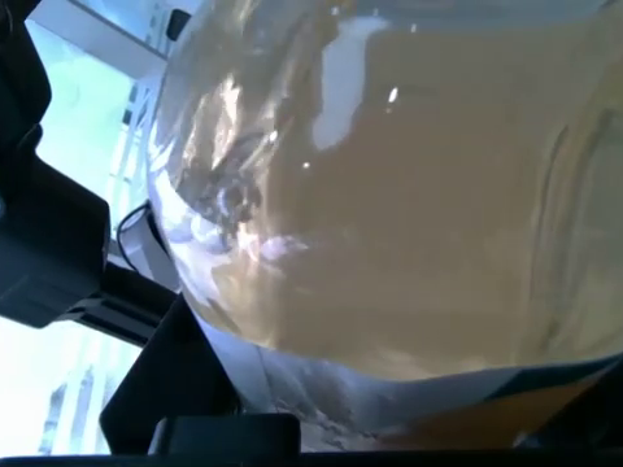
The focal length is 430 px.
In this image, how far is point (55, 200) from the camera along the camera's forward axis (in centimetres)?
21.5

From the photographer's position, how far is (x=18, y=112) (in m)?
0.182

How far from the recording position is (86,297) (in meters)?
0.245

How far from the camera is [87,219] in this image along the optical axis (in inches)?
9.00

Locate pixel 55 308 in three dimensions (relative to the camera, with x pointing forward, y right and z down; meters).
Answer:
(0.244, -0.145, 0.042)

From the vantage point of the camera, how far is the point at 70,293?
9.40 inches

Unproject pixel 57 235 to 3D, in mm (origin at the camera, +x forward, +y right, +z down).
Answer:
(218, -128, 1)

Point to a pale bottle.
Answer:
[441, 182]

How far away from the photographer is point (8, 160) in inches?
7.25

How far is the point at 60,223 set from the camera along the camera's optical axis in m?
0.217

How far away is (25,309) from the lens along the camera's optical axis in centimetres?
23.9
